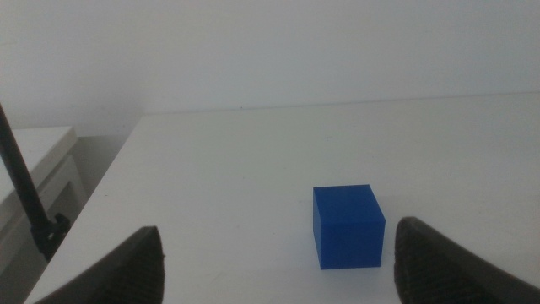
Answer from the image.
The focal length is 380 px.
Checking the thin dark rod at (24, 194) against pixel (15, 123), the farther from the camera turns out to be pixel (15, 123).
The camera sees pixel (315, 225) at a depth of 33.3 cm.
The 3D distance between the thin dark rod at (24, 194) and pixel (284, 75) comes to 38.3 cm.
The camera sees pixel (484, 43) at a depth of 59.1 cm.
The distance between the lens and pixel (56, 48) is 57.6 cm.
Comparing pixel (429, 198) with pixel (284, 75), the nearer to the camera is pixel (429, 198).
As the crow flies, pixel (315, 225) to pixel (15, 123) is 55.7 cm.
